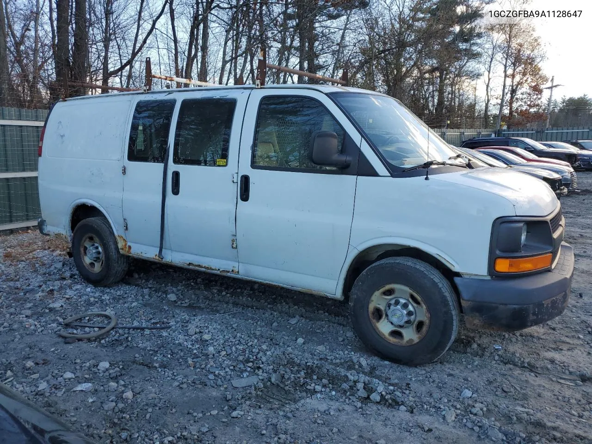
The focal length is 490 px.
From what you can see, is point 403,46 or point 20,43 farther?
point 403,46

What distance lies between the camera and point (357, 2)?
1928 centimetres

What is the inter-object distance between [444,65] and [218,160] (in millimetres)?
27486

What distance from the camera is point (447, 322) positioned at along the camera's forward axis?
11.5ft

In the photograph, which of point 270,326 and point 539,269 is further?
point 270,326

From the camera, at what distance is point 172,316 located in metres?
4.91

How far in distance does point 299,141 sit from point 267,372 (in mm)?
1927

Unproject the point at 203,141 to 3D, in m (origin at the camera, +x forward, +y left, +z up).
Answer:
(4.76, 0.90, 0.79)

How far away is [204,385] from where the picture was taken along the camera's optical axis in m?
3.54

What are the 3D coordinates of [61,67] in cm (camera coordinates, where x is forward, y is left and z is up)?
(1389, 665, 439)

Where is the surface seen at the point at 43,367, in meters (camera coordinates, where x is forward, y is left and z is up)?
(3.78, 1.95, -1.12)

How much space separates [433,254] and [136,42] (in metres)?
16.0

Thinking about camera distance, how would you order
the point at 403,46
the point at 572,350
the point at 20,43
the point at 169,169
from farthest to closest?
the point at 403,46
the point at 20,43
the point at 169,169
the point at 572,350

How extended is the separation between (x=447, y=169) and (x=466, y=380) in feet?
5.35

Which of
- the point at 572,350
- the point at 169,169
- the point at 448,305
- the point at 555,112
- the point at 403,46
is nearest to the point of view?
the point at 448,305

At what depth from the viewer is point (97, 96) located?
577 cm

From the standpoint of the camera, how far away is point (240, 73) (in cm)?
1761

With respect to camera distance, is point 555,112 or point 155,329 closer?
point 155,329

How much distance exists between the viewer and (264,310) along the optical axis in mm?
5039

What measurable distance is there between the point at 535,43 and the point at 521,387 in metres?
50.1

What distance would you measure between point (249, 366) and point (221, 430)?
0.84 meters

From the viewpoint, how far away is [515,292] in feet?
11.1

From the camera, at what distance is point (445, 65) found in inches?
1142
